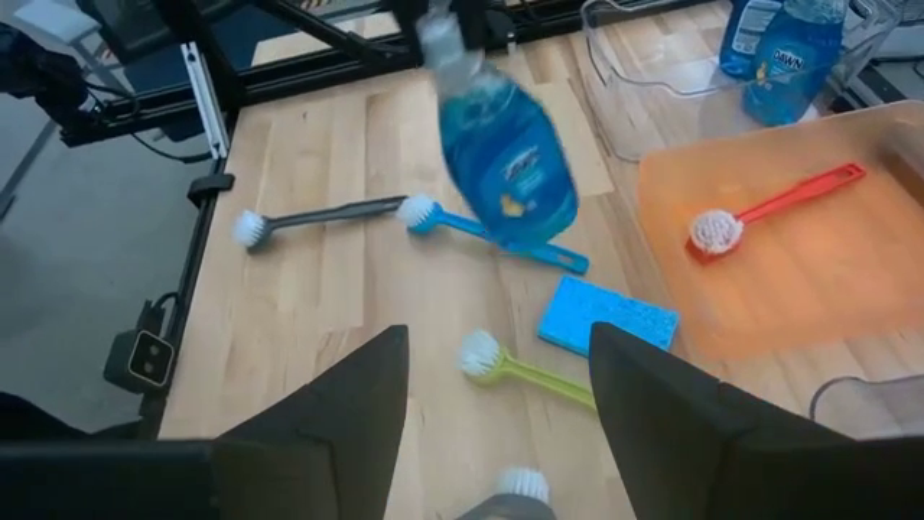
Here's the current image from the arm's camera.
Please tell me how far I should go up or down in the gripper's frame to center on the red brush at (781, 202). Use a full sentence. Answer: For the arm to point straight at the red brush at (781, 202), its up/down shift in the gripper's frame is 43 millimetres down.
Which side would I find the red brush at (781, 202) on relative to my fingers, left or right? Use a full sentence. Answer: Measured against the claw, the red brush at (781, 202) lies right.
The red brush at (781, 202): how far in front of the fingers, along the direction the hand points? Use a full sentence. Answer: The remaining forward travel before the fingers are even with the red brush at (781, 202) is 327 millimetres.
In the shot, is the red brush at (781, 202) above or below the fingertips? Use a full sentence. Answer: The red brush at (781, 202) appears above the fingertips in the shot.
